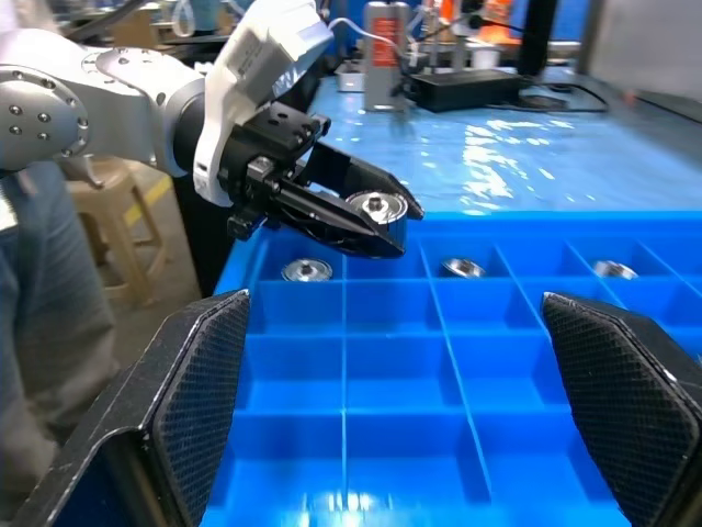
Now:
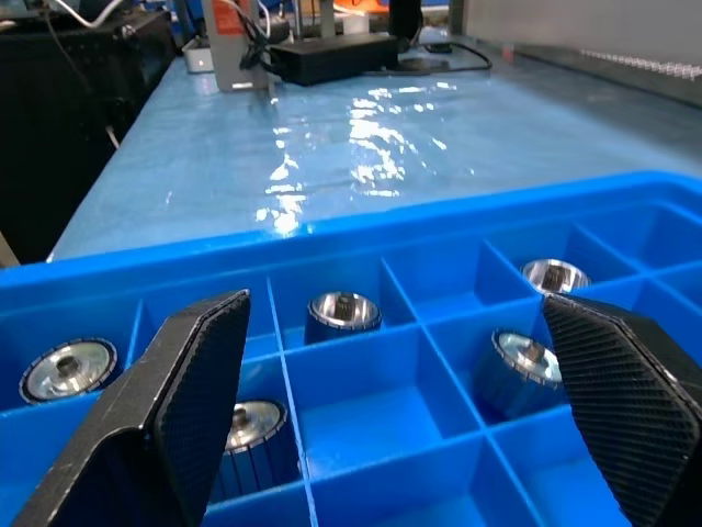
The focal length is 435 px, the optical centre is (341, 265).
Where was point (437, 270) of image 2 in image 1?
[530, 254]
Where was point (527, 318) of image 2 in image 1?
[586, 288]
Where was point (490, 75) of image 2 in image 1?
[606, 117]
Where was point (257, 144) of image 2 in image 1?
[392, 156]
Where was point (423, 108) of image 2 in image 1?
[538, 142]
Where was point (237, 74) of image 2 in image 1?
[383, 99]
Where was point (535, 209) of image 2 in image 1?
[607, 223]
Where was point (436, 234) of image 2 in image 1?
[533, 229]
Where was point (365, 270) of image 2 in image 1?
[482, 245]
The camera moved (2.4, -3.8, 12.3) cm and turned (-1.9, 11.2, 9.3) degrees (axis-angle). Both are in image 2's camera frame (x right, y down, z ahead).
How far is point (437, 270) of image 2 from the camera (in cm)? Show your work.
Match in image 1: (530, 254)
Lens distortion: small
With the camera's turn undone = (530, 254) rotated by (1.9, -11.2, -9.3) degrees = (431, 219)
Disparity in y = 219 − 270 = -51 px
Pixels from centre = 219 − 265 = -46 px
Depth = (focal length × move down − pixels from centre × move ahead) / disparity = (435 × (-3.8) − (-46) × 12.3) / (-51) = (-1653 − (-565.8)) / (-51) = -1087.2 / (-51) = 21.3 cm
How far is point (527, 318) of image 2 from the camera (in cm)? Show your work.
Match in image 1: (586, 288)
Lens distortion: small
With the camera's turn undone = (586, 288) rotated by (1.9, -11.2, -9.3) degrees = (484, 242)
Disparity in y = 242 − 318 = -76 px
Pixels from centre = 242 − 265 = -23 px
Depth = (focal length × move down − pixels from centre × move ahead) / disparity = (435 × (-3.8) − (-23) × 12.3) / (-76) = (-1653 − (-282.9)) / (-76) = -1370.1 / (-76) = 18.0 cm
